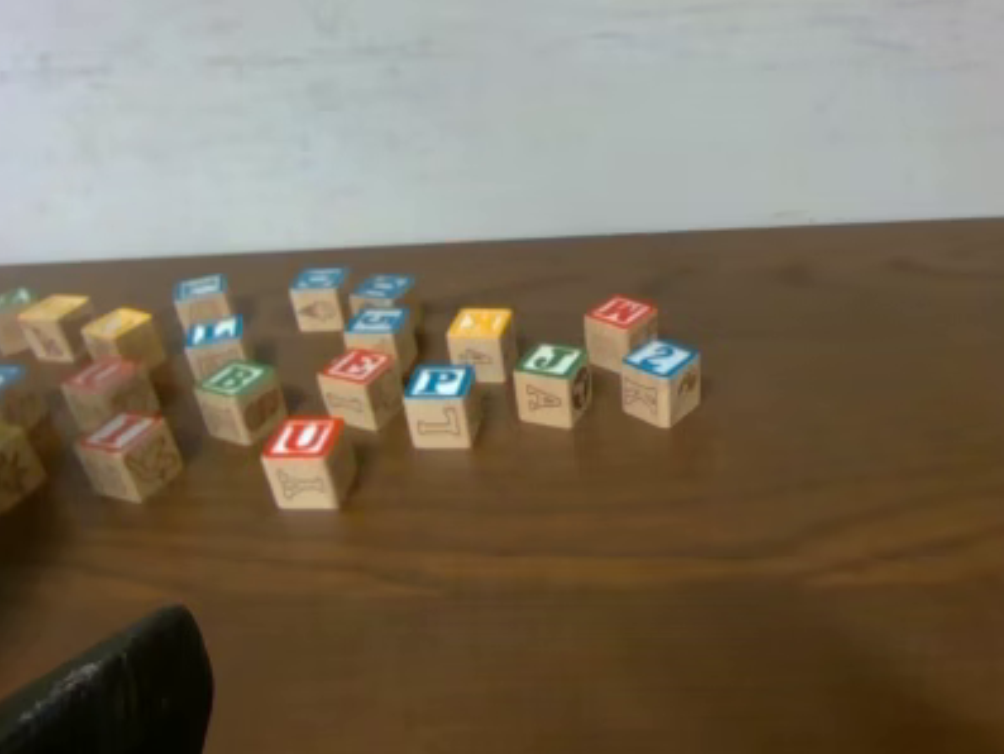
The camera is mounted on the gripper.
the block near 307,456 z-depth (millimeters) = 359
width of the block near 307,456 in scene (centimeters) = 3.9
